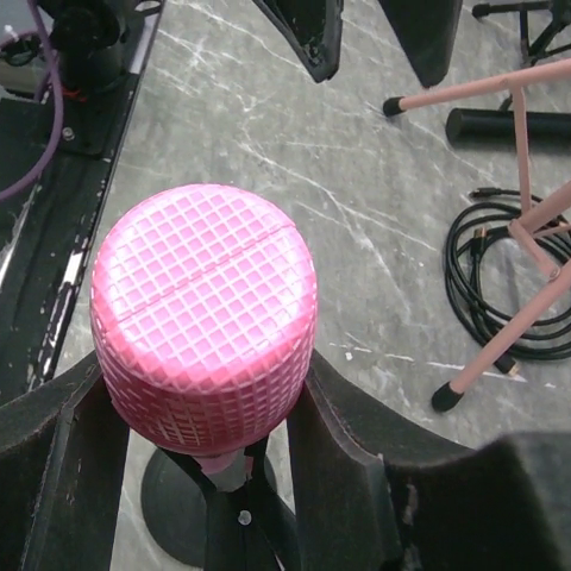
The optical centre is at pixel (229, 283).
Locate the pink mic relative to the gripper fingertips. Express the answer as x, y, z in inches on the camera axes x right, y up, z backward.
(0.0, 0.7, 2.2)

